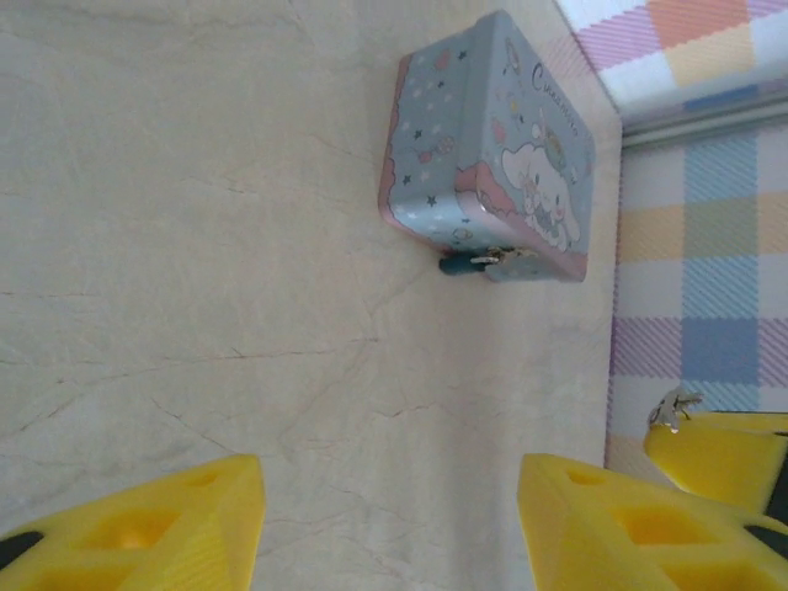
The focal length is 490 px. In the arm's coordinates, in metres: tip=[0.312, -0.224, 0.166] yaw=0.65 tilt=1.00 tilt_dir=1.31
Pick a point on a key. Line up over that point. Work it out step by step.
Key: at (670, 406)
Where the gripper would land: (95, 411)
Error right in the image ≈ 0.130 m
Error up in the image ≈ 0.002 m
Image right, in the arm's axes = (cos(yaw), sin(yaw)) = (cos(0.65), sin(0.65)) = (0.796, 0.605)
Image up, in the arm's axes = (-sin(yaw), cos(yaw)) = (-0.605, 0.796)
Move = error right · image right + error up · image up = 0.130 · (0.796, 0.605) + 0.002 · (-0.605, 0.796) = (0.102, 0.080) m
New position = tip + move = (0.312, -0.224) + (0.102, 0.080) = (0.414, -0.144) m
Distance to move = √(0.102² + 0.080²) = 0.130 m
Already lined up (within 0.02 m)? 0.130 ≥ 0.02, so no
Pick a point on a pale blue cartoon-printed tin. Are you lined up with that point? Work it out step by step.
Pale blue cartoon-printed tin: at (493, 148)
Where the gripper would land: (95, 411)
Error right in the image ≈ 0.169 m
Error up in the image ≈ 0.135 m
Image right, in the arm's axes = (cos(yaw), sin(yaw)) = (cos(0.65), sin(0.65)) = (0.796, 0.605)
Image up, in the arm's axes = (-sin(yaw), cos(yaw)) = (-0.605, 0.796)
Move = error right · image right + error up · image up = 0.169 · (0.796, 0.605) + 0.135 · (-0.605, 0.796) = (0.053, 0.210) m
New position = tip + move = (0.312, -0.224) + (0.053, 0.210) = (0.365, -0.014) m
Distance to move = √(0.053² + 0.210²) = 0.217 m
Lined up (within 0.02 m)? 0.217 ≥ 0.02, so no
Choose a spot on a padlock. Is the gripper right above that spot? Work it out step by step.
Padlock: at (484, 262)
Where the gripper would land: (95, 411)
Error right in the image ≈ 0.239 m
Error up in the image ≈ 0.082 m
Image right, in the arm's axes = (cos(yaw), sin(yaw)) = (cos(0.65), sin(0.65)) = (0.796, 0.605)
Image up, in the arm's axes = (-sin(yaw), cos(yaw)) = (-0.605, 0.796)
Move = error right · image right + error up · image up = 0.239 · (0.796, 0.605) + 0.082 · (-0.605, 0.796) = (0.141, 0.210) m
New position = tip + move = (0.312, -0.224) + (0.141, 0.210) = (0.453, -0.014) m
Distance to move = √(0.141² + 0.210²) = 0.253 m
Lined up (within 0.02 m)? 0.253 ≥ 0.02, so no
